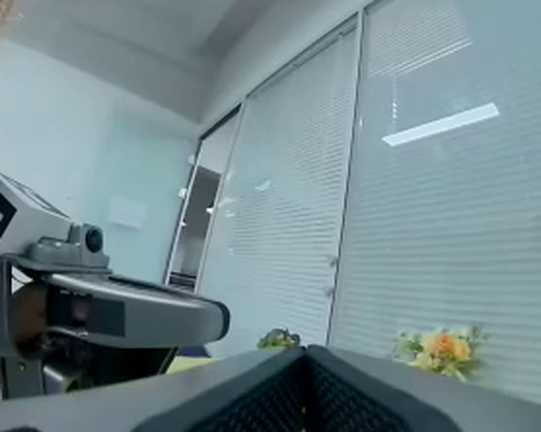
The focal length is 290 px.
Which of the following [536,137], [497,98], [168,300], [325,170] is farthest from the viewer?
[325,170]

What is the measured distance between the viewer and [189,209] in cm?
270.3

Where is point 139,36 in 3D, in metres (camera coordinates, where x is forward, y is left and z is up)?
(2.636, 1.392, 1.831)

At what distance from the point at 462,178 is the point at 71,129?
278.2 cm

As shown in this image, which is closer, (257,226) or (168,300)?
(168,300)

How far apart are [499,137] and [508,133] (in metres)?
0.026

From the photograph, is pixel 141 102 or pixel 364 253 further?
pixel 141 102

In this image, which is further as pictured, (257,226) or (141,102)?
(141,102)

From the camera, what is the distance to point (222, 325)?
0.155 m

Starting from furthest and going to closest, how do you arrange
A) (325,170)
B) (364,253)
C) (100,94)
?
(100,94) > (325,170) > (364,253)

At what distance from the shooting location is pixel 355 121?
101.8 cm

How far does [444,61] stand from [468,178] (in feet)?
1.375

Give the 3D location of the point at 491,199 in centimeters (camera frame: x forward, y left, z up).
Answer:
(56.0, -50.2, 3.5)

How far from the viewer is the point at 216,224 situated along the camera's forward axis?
178.4cm

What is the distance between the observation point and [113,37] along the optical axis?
2.496 metres

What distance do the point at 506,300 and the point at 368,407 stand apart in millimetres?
629

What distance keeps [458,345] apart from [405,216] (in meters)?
0.379

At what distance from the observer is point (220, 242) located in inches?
65.33

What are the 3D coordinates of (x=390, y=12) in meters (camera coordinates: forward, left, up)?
(1.024, -0.494, 0.870)

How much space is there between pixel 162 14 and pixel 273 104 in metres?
2.144

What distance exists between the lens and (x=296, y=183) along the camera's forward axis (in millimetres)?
1214

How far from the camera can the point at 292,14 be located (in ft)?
6.117

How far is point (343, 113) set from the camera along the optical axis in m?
1.088
